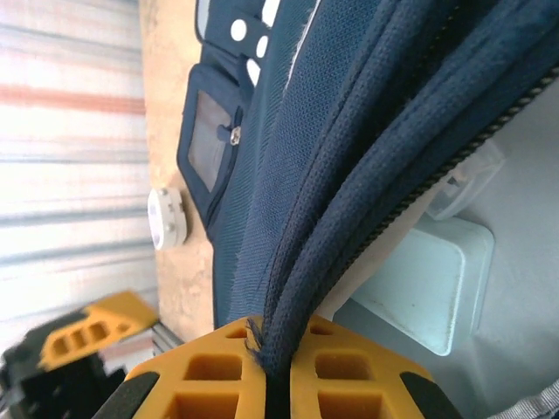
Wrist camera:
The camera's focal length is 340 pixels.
(1) Depth estimate for the spot at <370, 392>, please. In m, please.
Solution: In this image, the depth of the spot at <370, 392> is roughly 0.058 m.
(2) Tell me the distance from the viewpoint to the spot at <206, 33>. In m, please.
Solution: Looking through the camera, the spot at <206, 33> is about 0.304 m away.
(3) Which is closer to where the photo was taken from, the spot at <177, 172> or the spot at <152, 133>?
Solution: Of the spot at <177, 172> and the spot at <152, 133>, nearest the camera position is the spot at <177, 172>.
